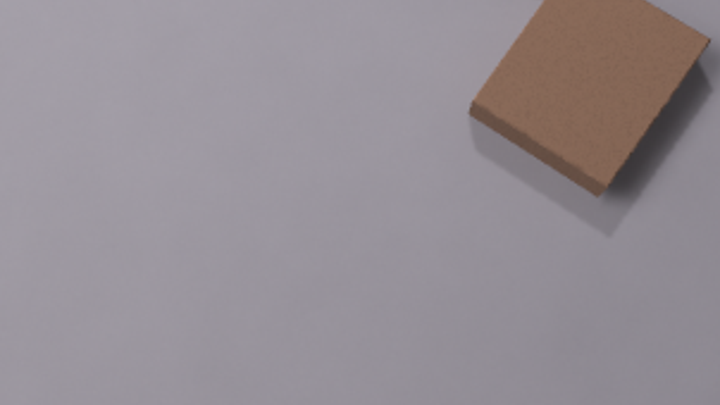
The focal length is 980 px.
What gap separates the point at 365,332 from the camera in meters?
0.41

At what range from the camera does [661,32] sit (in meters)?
0.41

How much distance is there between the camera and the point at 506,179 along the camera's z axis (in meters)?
0.42

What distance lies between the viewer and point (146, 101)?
1.416 ft

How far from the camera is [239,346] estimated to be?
0.41 metres

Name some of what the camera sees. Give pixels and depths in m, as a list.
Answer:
- box [587, 77]: 0.407 m

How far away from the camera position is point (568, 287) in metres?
0.41
